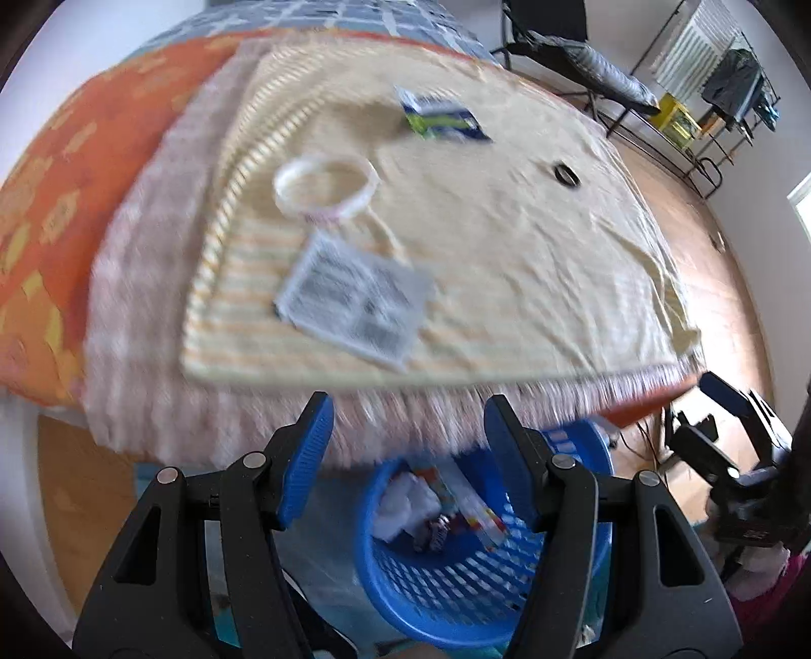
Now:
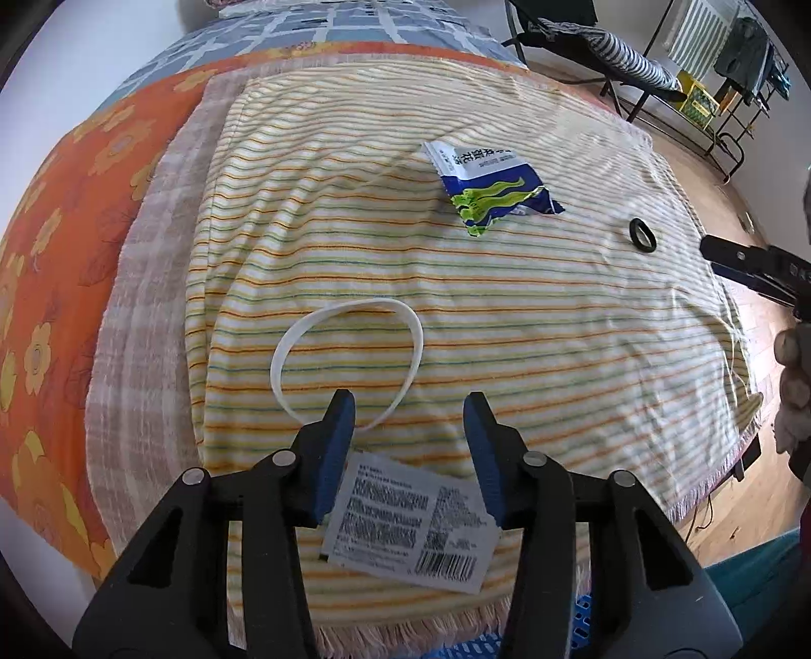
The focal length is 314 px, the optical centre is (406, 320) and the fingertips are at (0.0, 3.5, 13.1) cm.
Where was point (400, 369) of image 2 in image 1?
[357, 191]
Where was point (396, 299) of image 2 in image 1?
[361, 160]
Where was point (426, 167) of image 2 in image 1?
[396, 107]
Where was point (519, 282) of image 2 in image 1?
[451, 171]
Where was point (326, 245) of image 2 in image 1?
[320, 135]
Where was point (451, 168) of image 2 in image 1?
[411, 103]
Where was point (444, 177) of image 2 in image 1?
[405, 107]
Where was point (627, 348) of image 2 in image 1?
[538, 229]
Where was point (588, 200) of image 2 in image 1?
[518, 144]
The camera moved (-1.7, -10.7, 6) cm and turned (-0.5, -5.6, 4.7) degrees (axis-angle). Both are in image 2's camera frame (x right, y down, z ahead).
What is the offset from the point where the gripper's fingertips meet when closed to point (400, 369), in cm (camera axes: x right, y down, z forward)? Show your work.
In image 1: (357, 191)
Lens distortion: small
With the camera's turn undone = (357, 191) rotated by (0.5, 5.6, -4.7) degrees = (378, 193)
Disparity in y = 193 - 369 = -176 px
Pixels from centre = 193 - 320 = -127 px
Depth = (focal length · move down - pixels from centre · move ahead) / disparity = (314 · (-10.7) - (-127) · 6) / (-176) = (-3359.8 - (-762)) / (-176) = -2597.8 / (-176) = 14.8 cm
Right of the camera = (x - centre x) · depth / focal length = (400 - 406) · 14.8 / 314 = -0.3 cm
Down from the camera = (y - centre y) · depth / focal length = (369 - 320) · 14.8 / 314 = 2.3 cm
Offset = (right, down, depth) - fingertips = (-0.3, 2.3, 14.8) - (0.0, 3.5, 13.1) = (-0.3, -1.2, 1.7) cm
Between the fingers? no
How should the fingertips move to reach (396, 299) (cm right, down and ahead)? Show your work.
In image 1: (361, 160)
Lens distortion: too large to triangulate
Depth by eye ≈ 15.7 cm
Right of the camera = (x - centre x) · depth / focal length = (396 - 406) · 15.7 / 314 = -0.5 cm
Down from the camera = (y - centre y) · depth / focal length = (299 - 320) · 15.7 / 314 = -1.1 cm
Offset = (right, down, depth) - fingertips = (-0.5, -1.1, 15.7) - (0.0, 3.5, 13.1) = (-0.5, -4.6, 2.6) cm
Between the fingers? no
